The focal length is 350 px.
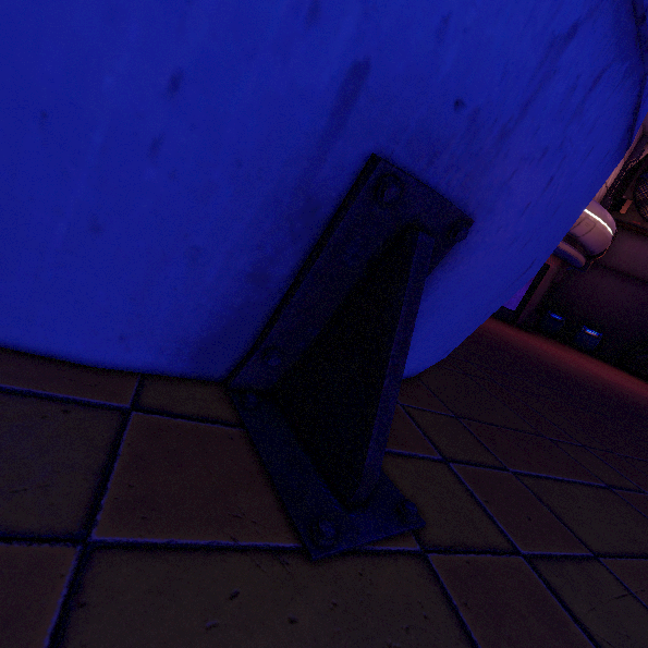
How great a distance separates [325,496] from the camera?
1.07 m

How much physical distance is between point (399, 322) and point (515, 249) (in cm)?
88

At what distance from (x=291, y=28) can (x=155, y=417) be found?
108 centimetres

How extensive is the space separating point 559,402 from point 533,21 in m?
3.92

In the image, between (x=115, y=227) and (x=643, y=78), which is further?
(x=643, y=78)

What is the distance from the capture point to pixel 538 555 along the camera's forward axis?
4.12 feet

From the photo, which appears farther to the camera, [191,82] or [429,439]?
[429,439]

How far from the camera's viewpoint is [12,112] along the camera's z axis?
2.26 ft

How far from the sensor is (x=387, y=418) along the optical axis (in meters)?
1.06

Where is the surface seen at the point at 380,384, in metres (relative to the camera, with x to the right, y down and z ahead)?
(0.17, 0.18, 1.03)

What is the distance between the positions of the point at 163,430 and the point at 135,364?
12.0 inches

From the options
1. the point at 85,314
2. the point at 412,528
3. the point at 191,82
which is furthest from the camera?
the point at 412,528

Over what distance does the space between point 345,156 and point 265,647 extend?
1091 mm

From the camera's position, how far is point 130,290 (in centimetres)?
98

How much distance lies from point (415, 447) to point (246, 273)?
3.67 ft

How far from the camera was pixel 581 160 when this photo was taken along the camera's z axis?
56.5 inches

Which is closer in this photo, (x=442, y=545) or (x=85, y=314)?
(x=85, y=314)

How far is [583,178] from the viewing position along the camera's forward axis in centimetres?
161

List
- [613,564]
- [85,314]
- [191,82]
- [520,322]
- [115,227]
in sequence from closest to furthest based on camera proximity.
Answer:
[191,82], [115,227], [85,314], [613,564], [520,322]

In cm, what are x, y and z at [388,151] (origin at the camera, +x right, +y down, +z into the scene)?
(17, -46, 94)

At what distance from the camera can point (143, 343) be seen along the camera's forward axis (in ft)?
3.72

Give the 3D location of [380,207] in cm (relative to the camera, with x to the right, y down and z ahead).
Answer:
(16, -33, 98)

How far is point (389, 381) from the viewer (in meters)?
1.04
